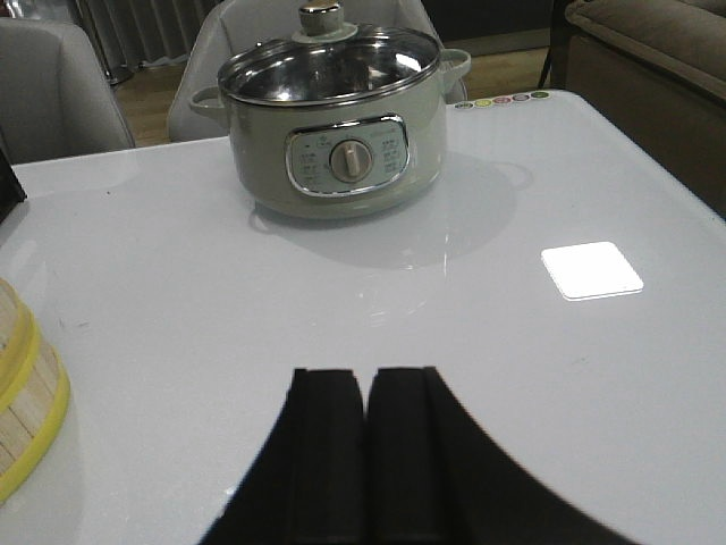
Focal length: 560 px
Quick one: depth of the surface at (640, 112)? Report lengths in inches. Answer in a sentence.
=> The depth of the surface at (640, 112) is 51.5 inches.
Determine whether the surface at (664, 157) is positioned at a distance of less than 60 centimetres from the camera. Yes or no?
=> No.
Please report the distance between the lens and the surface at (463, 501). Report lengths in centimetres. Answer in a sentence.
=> The surface at (463, 501) sits 7.5 centimetres from the camera.
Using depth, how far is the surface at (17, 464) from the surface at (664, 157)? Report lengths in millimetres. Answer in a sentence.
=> A string stretched from the surface at (17, 464) to the surface at (664, 157) would measure 1305 millimetres.
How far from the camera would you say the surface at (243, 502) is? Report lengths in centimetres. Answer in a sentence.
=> Looking through the camera, the surface at (243, 502) is about 7.6 centimetres away.
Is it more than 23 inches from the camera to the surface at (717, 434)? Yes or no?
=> No.
